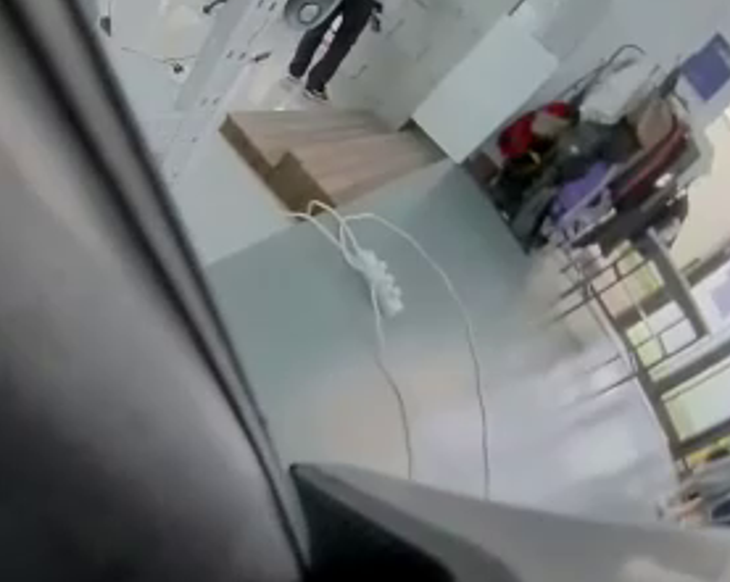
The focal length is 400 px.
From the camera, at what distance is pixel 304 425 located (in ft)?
2.47

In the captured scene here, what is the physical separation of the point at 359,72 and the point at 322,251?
265.7cm

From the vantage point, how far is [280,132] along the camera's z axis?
1.80m

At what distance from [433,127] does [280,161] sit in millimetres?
1898

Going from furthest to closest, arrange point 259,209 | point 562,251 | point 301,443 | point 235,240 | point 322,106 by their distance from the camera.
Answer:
point 562,251 > point 322,106 > point 259,209 > point 235,240 > point 301,443

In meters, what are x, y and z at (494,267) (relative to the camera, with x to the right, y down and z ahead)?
(0.703, -0.123, 2.257)

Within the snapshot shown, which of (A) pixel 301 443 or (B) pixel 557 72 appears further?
(B) pixel 557 72

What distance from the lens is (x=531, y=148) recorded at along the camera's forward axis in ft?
10.09

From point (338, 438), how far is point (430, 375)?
45.4cm

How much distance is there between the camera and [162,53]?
1.73m

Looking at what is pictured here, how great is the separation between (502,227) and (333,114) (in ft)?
4.71

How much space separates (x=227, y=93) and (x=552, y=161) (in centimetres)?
303.8

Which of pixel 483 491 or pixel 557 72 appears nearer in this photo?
pixel 483 491

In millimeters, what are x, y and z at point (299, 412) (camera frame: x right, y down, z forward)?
(-119, 238, 761)

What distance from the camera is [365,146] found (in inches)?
88.33

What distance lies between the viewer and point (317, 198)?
1.59 metres

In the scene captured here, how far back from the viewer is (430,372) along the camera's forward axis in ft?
3.92

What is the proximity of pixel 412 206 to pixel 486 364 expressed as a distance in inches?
30.67

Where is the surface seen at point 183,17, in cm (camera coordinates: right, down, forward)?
(-113.9, -196.4, 221.6)

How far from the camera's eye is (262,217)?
1.53 m

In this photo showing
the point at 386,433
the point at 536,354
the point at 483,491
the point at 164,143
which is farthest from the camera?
the point at 536,354

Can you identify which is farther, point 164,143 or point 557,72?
point 557,72

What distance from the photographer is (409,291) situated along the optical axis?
1364mm
